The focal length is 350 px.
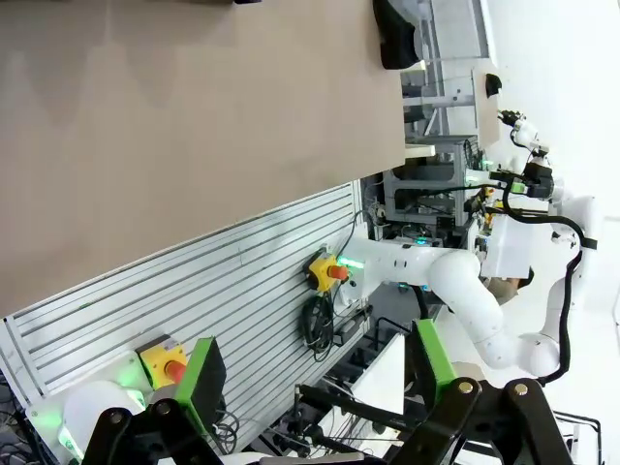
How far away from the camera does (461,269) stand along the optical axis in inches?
32.30

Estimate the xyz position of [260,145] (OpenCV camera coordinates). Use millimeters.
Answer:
(-87, -153, 572)

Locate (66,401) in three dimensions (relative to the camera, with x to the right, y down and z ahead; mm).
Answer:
(-404, 269, 434)

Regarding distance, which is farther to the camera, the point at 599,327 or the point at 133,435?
the point at 599,327

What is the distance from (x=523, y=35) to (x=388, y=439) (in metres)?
3.88

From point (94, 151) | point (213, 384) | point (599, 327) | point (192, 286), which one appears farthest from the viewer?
point (599, 327)

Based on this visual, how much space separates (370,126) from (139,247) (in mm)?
657

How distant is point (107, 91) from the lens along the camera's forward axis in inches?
13.70

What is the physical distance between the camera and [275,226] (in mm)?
829

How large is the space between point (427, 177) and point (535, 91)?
1.79 metres

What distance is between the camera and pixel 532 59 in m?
2.87

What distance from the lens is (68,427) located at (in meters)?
0.41

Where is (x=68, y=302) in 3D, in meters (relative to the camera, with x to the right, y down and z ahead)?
(-0.379, 0.101, 0.451)

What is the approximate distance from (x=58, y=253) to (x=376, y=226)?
2.75m

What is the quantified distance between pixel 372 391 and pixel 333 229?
0.59 m

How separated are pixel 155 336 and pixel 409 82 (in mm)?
3174

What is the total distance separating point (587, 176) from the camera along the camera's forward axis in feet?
9.54

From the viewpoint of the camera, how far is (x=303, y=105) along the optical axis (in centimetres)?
65.0

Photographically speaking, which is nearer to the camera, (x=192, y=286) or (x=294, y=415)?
(x=192, y=286)

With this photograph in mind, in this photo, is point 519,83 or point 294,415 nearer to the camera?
point 294,415

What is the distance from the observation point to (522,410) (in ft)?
0.29

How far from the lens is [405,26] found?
2.631 ft

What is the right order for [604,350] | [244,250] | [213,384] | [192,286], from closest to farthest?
1. [213,384]
2. [192,286]
3. [244,250]
4. [604,350]
